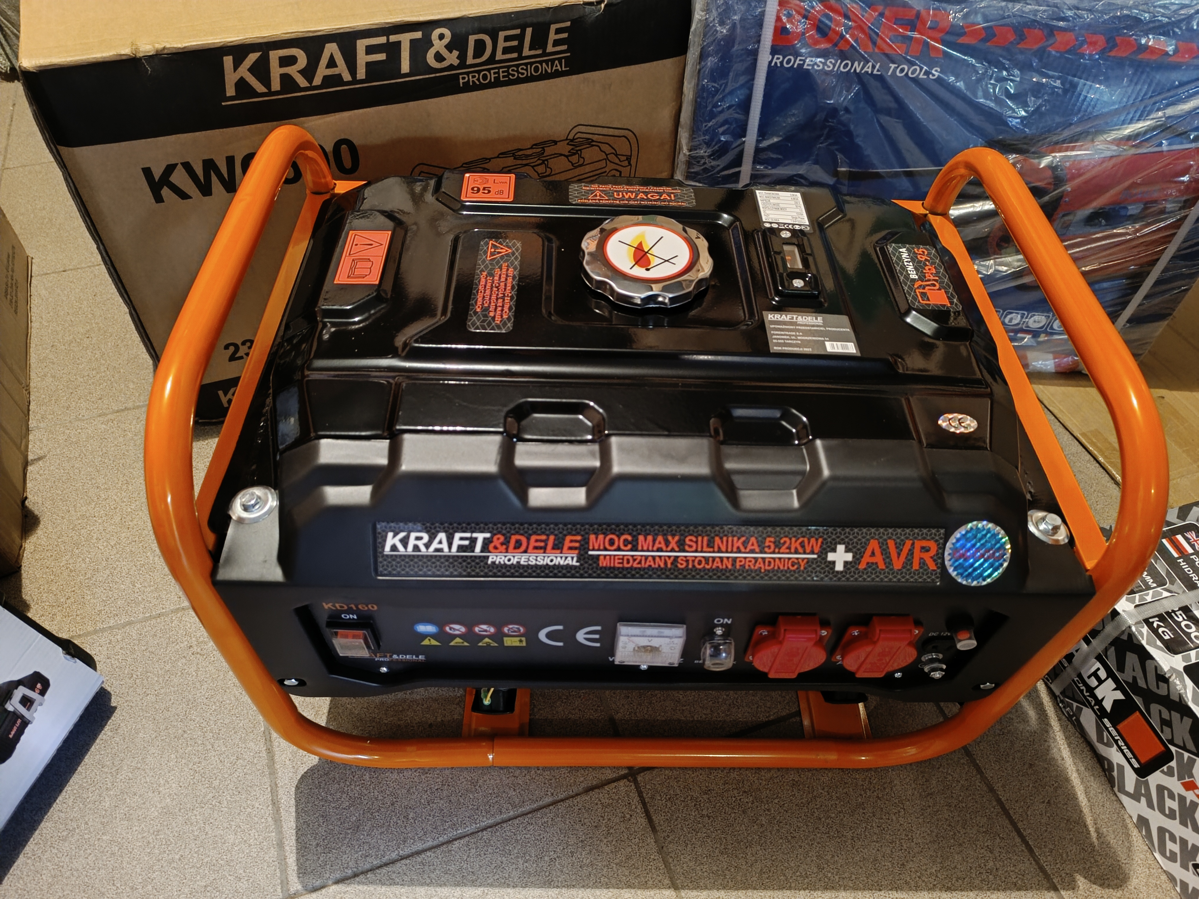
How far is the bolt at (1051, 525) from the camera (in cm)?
52.3
